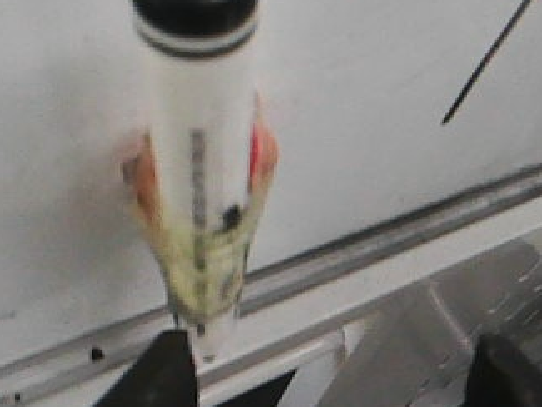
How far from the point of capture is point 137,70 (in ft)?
0.446

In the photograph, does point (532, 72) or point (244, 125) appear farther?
point (532, 72)

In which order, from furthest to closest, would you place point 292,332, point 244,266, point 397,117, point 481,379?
point 292,332, point 397,117, point 244,266, point 481,379

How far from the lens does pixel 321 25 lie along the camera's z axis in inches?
5.89

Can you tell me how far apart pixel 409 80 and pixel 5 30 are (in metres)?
0.095

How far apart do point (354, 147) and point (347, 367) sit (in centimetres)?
20.9

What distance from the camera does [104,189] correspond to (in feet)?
0.527

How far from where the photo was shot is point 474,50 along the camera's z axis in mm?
186

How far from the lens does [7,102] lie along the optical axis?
0.420 ft

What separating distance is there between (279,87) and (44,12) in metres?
0.055

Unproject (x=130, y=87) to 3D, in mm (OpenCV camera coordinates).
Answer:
(-23, -19, 139)

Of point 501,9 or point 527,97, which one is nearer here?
point 501,9

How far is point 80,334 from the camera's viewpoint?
0.211 meters

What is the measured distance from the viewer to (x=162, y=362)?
0.101 m

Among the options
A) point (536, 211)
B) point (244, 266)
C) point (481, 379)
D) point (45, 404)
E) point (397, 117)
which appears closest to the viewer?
point (481, 379)

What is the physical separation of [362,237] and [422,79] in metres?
0.078

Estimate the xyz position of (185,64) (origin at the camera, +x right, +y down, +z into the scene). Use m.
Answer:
(-0.010, -0.017, 0.102)

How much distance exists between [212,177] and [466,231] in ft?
0.687

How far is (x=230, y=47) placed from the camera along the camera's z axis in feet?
0.331

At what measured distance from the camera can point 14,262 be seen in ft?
0.549

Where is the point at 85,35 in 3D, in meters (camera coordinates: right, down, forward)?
(-0.027, -0.025, 0.124)

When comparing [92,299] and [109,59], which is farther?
[92,299]

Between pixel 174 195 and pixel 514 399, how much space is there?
62mm
